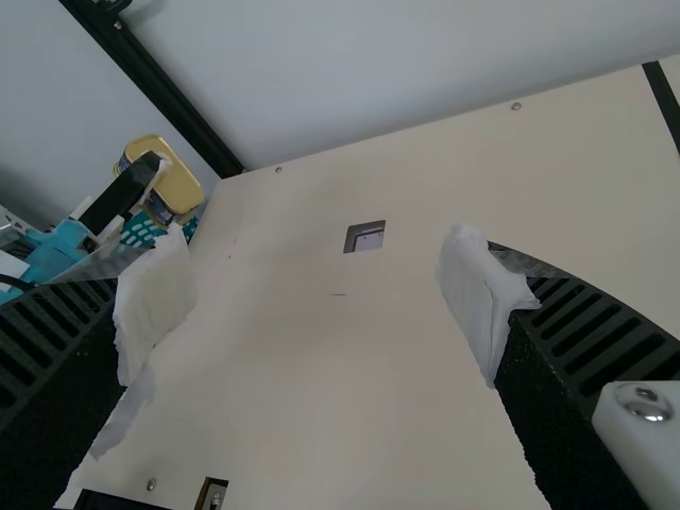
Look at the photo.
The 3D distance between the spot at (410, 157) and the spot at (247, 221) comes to 0.322 m.
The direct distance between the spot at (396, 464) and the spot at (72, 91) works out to 0.912 m.
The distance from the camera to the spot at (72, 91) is 0.838 m.
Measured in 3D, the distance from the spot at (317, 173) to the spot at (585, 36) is 0.460 m.
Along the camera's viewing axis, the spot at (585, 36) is 0.591 m out.
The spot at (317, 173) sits 0.762 m from the camera.
